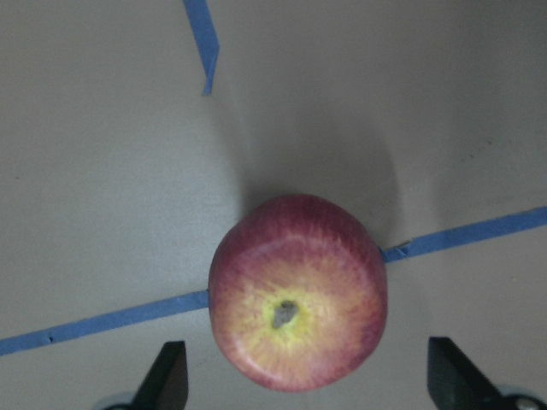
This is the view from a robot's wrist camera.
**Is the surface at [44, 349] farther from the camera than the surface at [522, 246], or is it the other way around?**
surface at [44, 349]

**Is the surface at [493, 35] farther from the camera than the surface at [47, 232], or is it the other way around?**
surface at [47, 232]

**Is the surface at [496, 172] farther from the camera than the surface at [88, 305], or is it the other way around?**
surface at [88, 305]

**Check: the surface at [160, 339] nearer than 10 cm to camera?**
No.

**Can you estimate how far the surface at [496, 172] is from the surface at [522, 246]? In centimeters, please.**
4.1

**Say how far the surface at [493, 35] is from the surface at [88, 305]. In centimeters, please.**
24.1

